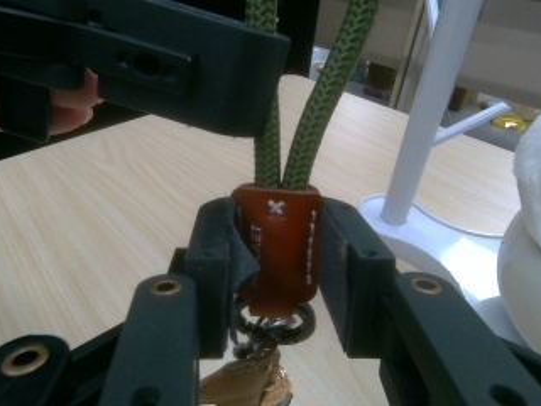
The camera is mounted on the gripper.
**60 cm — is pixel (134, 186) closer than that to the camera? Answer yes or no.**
yes

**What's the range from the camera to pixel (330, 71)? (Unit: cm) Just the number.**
8.6

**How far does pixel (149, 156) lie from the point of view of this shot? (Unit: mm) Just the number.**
374

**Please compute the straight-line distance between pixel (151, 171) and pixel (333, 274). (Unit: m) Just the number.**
0.301

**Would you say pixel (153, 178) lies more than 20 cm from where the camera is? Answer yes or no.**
yes

